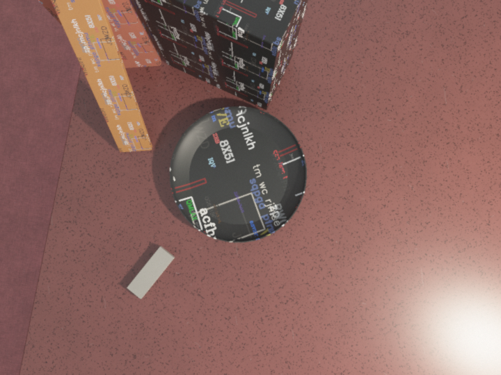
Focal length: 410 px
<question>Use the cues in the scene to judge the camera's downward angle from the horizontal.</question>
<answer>About 85 degrees.</answer>
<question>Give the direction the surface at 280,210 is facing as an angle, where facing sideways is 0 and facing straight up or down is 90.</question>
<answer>About 62 degrees.</answer>
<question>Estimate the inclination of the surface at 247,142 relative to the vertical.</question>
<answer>About 90 degrees.</answer>
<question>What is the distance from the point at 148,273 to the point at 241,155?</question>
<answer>About 186 mm.</answer>
